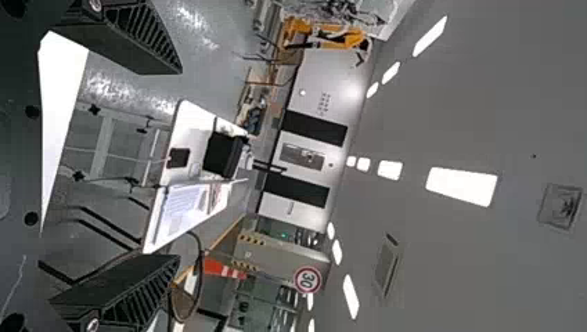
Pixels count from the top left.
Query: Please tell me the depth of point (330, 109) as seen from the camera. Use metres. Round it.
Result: 9.0m
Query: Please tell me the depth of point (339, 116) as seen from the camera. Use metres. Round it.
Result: 9.1m
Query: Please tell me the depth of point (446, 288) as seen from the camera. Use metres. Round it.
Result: 2.7m
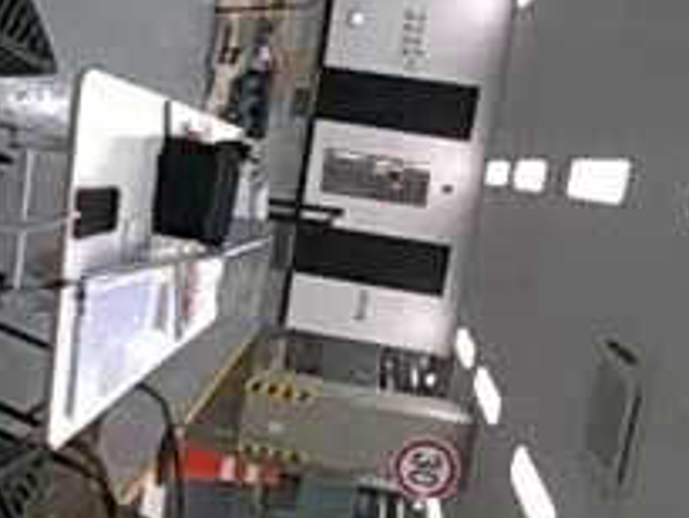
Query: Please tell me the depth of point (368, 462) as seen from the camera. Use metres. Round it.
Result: 7.8m
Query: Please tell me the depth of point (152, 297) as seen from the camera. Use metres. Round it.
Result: 1.5m
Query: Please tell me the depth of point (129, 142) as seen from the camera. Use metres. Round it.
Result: 1.3m
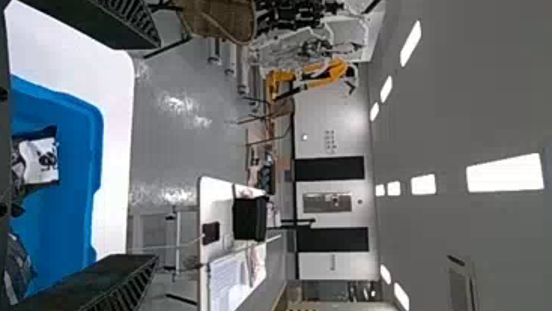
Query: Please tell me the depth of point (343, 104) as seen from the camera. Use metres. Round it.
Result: 9.3m
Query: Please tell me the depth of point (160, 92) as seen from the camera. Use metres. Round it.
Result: 2.5m
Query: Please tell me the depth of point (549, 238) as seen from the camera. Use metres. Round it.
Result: 2.2m
